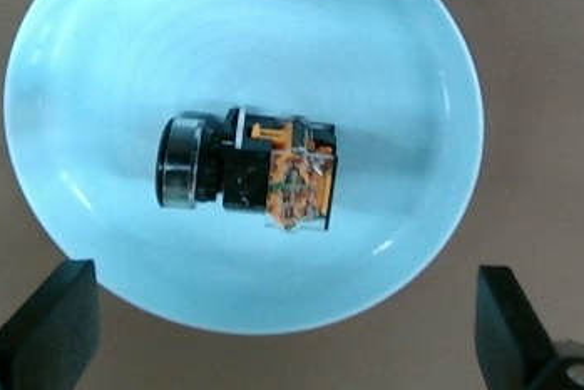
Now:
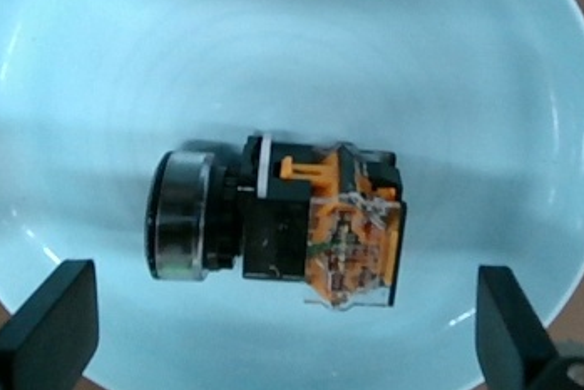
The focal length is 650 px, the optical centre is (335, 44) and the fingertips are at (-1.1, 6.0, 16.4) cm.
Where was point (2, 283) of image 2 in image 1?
[45, 214]
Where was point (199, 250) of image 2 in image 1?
[193, 186]
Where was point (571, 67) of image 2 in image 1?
[455, 67]
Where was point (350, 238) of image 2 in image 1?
[298, 180]
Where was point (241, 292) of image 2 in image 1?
[221, 218]
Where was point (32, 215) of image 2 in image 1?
[71, 160]
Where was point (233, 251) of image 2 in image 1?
[216, 187]
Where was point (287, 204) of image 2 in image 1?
[255, 154]
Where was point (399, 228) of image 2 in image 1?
[332, 173]
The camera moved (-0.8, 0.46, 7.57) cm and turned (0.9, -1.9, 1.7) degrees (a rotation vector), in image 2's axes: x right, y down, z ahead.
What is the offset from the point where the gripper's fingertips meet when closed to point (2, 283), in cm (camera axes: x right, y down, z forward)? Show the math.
In image 1: (45, 214)
Lens distortion: small
With the camera's turn undone = (45, 214) rotated by (-0.9, 1.9, -1.7) degrees = (75, 231)
Disparity in x = 75 - 2 = 73 px
Pixels from centre = 75 - 335 = -260 px
Depth = (focal length × move right - pixels from centre × move ahead) / disparity = (650 × (-0.8) - (-260) × 7.57) / 73 = (-520 - (-1968.2)) / 73 = 1448.2 / 73 = 19.8 cm
Right of the camera = (x - centre x) × depth / focal length = (2 - 335) × 19.8 / 650 = -10.1 cm
Down from the camera = (y - centre y) × depth / focal length = (283 - 44) × 19.8 / 650 = 7.3 cm
From the fingertips = (right, down, depth) - fingertips = (-10.1, 7.3, 19.8) - (-1.1, 6.0, 16.4) = (-9.0, 1.3, 3.4) cm
Would closing now pinch that exact spot? no
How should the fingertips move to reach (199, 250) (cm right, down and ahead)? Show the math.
In image 1: (193, 186)
Lens distortion: small
With the camera's turn undone = (193, 186) rotated by (-0.9, 1.9, -1.7) degrees = (219, 200)
Disparity in y = 200 - 250 = -50 px
Pixels from centre = 200 - 44 = 156 px
Depth = (focal length × move down - pixels from centre × move ahead) / disparity = (650 × 0.46 - 156 × 7.57) / (-50) = (299 - 1180.92) / (-50) = -881.92 / (-50) = 17.6 cm
Right of the camera = (x - centre x) × depth / focal length = (199 - 335) × 17.6 / 650 = -3.7 cm
Down from the camera = (y - centre y) × depth / focal length = (250 - 44) × 17.6 / 650 = 5.6 cm
From the fingertips = (right, down, depth) - fingertips = (-3.7, 5.6, 17.6) - (-1.1, 6.0, 16.4) = (-2.6, -0.4, 1.2) cm
Would closing now pinch that exact spot? maybe
